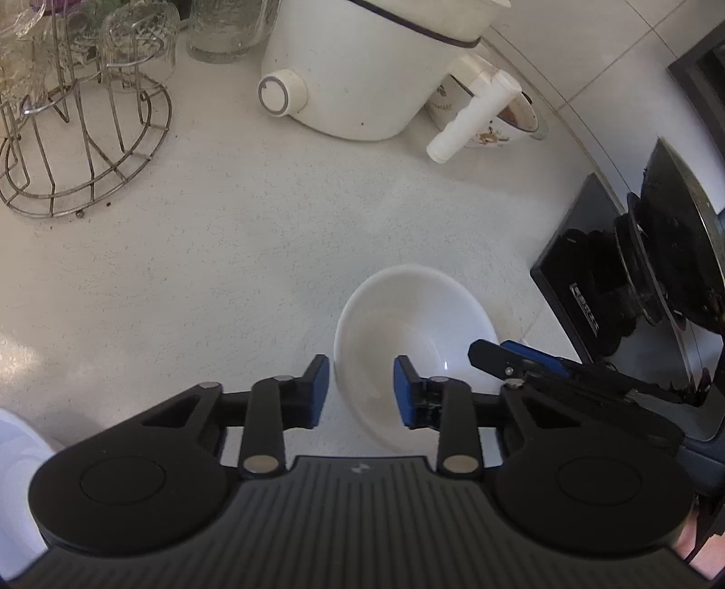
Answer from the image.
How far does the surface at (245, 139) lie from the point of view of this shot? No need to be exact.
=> 248 millimetres
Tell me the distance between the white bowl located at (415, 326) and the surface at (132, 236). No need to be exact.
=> 199 millimetres
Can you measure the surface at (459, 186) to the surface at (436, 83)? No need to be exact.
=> 119 millimetres
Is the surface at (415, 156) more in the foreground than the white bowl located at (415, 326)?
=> nope
